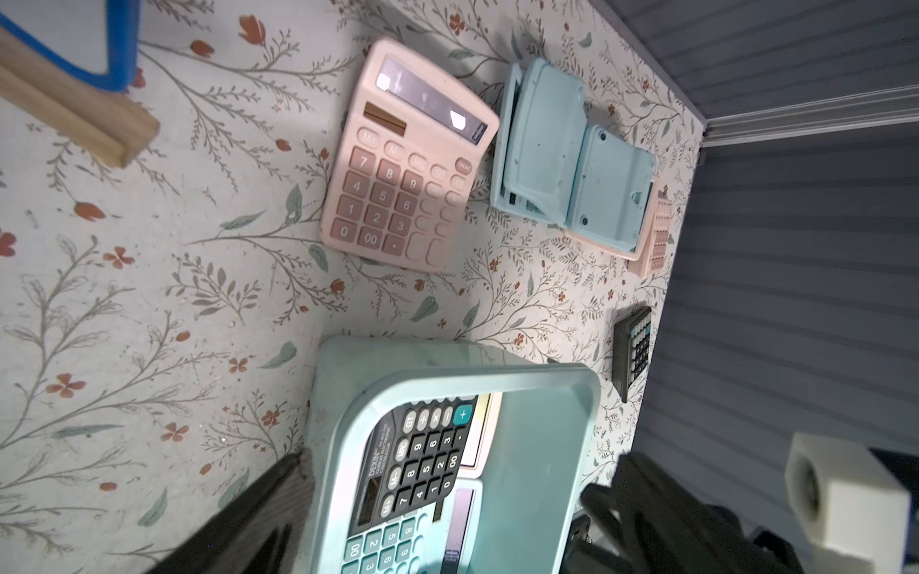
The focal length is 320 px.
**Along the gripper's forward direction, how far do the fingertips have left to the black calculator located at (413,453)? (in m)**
Looks like 0.110m.

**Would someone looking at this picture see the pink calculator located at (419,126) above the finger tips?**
Yep.

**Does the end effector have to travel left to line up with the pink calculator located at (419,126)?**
Yep

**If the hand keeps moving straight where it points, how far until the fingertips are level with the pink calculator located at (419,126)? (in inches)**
Approximately 8.7in.

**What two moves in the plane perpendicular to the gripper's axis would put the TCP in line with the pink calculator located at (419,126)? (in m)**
It's 0.031m left and 0.079m up.

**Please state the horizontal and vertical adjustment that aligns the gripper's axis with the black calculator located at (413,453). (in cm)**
Move 3.6cm left and 13.8cm down.

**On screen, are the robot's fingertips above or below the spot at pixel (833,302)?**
The robot's fingertips appear below the spot at pixel (833,302) in the image.

